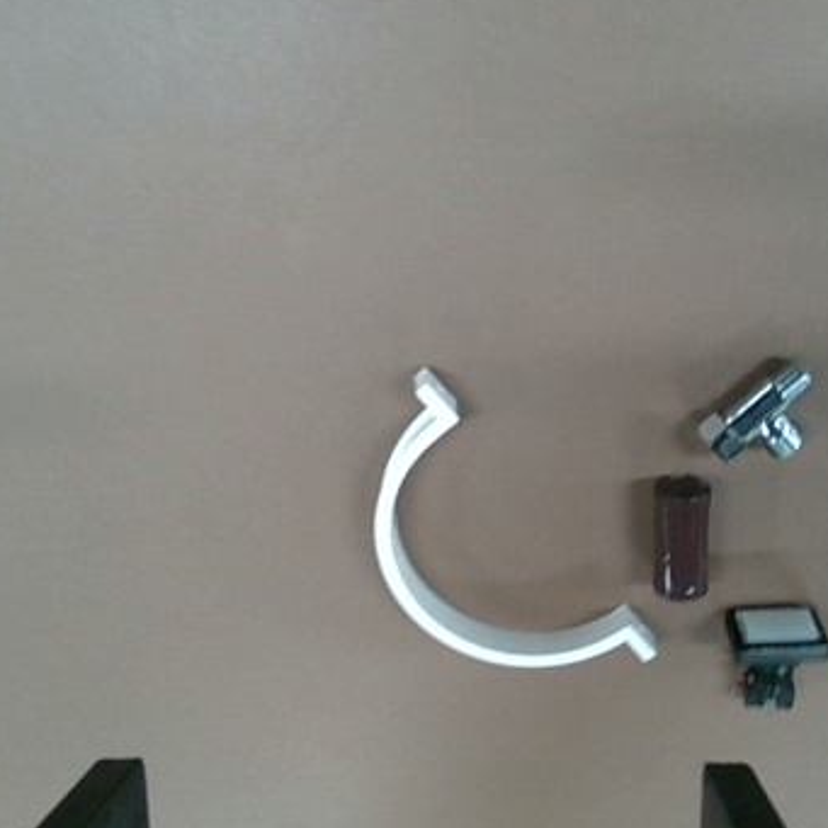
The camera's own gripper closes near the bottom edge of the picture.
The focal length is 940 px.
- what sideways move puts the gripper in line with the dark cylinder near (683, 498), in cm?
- I'd say 11.0 cm to the right.
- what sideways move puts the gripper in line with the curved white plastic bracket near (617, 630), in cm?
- I'd say 8.2 cm to the right.
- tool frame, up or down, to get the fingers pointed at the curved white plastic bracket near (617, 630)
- The gripper should go down.
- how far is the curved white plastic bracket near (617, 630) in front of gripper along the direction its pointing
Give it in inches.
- About 13.5 in, forward only.
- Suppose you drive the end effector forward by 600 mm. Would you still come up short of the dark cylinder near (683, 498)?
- No
